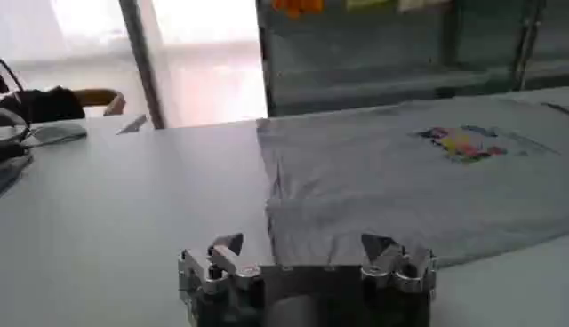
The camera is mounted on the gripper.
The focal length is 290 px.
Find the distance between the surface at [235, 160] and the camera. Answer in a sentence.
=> The surface at [235, 160] has a depth from the camera of 18.5 inches.
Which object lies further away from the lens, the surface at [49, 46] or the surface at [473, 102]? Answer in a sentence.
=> Checking the surface at [49, 46] against the surface at [473, 102], the farther from the camera turns out to be the surface at [49, 46].
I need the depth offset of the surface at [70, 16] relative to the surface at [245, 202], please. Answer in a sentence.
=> The range offset of the surface at [70, 16] beyond the surface at [245, 202] is 46.7 inches.
